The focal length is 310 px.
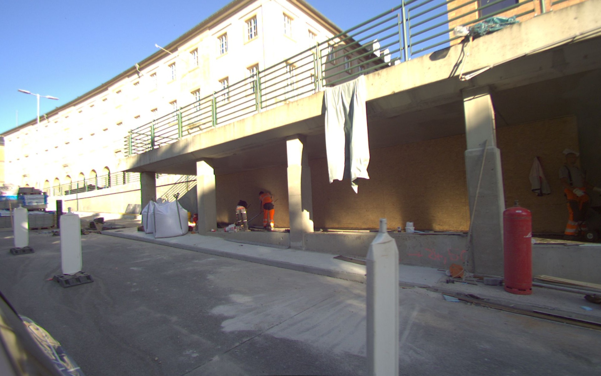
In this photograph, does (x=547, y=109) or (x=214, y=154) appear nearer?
(x=547, y=109)

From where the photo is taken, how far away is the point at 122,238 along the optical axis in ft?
37.9

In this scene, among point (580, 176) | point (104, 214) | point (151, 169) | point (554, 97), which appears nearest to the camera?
point (554, 97)

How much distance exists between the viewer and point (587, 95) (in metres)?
6.18

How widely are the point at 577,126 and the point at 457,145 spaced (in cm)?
261

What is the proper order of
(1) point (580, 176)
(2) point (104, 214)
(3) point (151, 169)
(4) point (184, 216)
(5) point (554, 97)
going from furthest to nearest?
1. (2) point (104, 214)
2. (3) point (151, 169)
3. (4) point (184, 216)
4. (1) point (580, 176)
5. (5) point (554, 97)

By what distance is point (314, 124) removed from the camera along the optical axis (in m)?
7.16

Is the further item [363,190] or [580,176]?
[363,190]

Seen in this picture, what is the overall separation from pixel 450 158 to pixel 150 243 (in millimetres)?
9703

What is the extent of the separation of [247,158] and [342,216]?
4064 millimetres

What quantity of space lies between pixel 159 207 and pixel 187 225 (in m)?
1.61

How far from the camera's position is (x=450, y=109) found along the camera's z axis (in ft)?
22.2

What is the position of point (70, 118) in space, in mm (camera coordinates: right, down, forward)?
(-31205, -9162, 43205)

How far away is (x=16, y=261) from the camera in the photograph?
7.71 metres

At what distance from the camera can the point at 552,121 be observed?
7643 mm

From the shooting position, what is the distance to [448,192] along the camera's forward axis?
9.21m

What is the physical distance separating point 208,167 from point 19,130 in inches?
2347

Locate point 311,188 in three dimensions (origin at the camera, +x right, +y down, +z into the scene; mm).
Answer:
(414, 27, 7992)

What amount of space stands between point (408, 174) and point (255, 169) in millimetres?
6859

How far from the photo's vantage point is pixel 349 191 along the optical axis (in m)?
11.4

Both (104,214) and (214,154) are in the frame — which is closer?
(214,154)

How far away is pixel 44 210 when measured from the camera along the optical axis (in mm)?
15539

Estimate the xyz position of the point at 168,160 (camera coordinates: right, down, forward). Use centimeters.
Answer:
(-453, -91, 1109)
